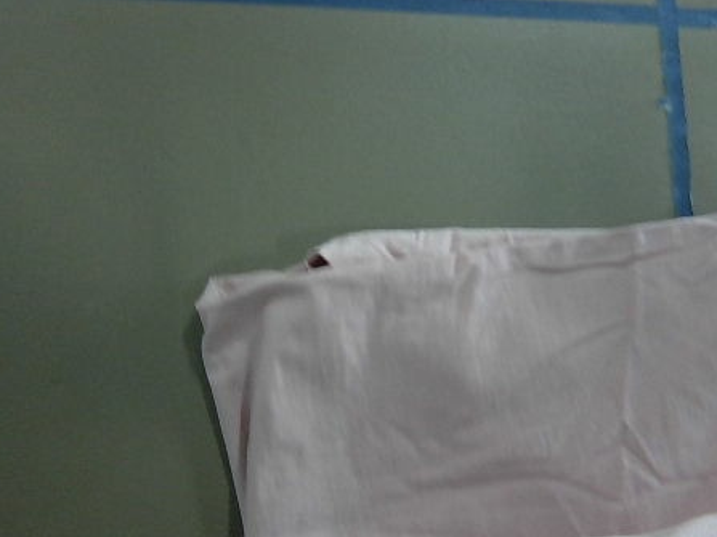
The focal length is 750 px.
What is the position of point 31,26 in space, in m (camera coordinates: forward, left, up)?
(0.325, 0.139, 0.103)

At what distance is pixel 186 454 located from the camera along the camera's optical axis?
299mm

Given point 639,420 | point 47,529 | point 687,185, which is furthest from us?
point 687,185

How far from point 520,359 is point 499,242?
0.052 m

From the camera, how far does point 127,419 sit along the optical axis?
11.78 inches

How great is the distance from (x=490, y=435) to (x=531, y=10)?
7.68 inches

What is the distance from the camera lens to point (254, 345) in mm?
307

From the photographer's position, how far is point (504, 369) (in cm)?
31.4

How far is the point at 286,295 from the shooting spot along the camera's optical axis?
12.29 inches

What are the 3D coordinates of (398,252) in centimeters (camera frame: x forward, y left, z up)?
(31.9, -1.7, 0.7)

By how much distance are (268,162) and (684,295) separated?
19.2 cm

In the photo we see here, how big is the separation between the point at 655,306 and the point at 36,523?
27.0 cm

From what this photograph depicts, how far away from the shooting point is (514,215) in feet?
1.076

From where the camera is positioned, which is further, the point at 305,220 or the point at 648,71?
the point at 648,71

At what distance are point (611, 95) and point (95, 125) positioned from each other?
0.229 metres

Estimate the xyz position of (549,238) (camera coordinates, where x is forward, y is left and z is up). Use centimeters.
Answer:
(32.7, -8.4, 1.3)

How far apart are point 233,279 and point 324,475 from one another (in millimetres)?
88

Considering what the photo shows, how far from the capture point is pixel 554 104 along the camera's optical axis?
1.113 feet

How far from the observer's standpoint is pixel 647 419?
315 mm

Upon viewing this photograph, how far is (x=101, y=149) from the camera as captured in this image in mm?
318

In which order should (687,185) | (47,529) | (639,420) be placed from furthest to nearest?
1. (687,185)
2. (639,420)
3. (47,529)

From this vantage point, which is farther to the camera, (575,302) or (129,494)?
(575,302)

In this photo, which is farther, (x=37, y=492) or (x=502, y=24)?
(x=502, y=24)
